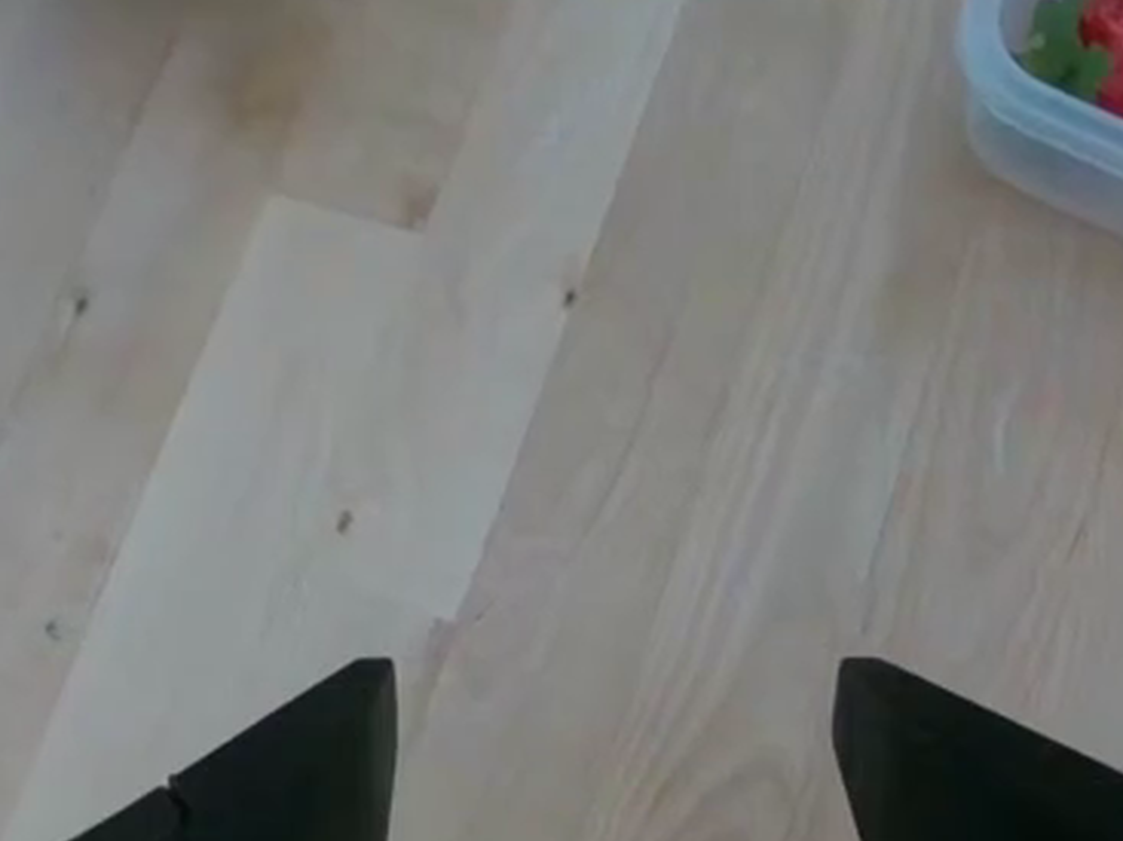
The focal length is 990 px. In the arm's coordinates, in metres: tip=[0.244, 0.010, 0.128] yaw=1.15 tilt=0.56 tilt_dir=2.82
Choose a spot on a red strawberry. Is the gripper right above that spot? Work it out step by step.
Red strawberry: pixel (1115, 29)
Where the gripper would land: (610, 733)
Gap right in the picture ≈ 0.125 m
Gap up in the picture ≈ 0.167 m
Picture right, in the arm's axes = (cos(yaw), sin(yaw)) = (cos(1.15), sin(1.15)) = (0.408, 0.913)
Picture up, in the arm's axes = (-sin(yaw), cos(yaw)) = (-0.913, 0.408)
Move = gap right × picture right + gap up × picture up = 0.125 × (0.408, 0.913) + 0.167 × (-0.913, 0.408) = (-0.101, 0.182) m
New position = tip + move = (0.244, 0.010) + (-0.101, 0.182) = (0.143, 0.192) m
Length of the move = √((-0.101)² + 0.182²) = 0.208 m
Lined up (within 0.02 m)? 0.208 ≥ 0.02, so no
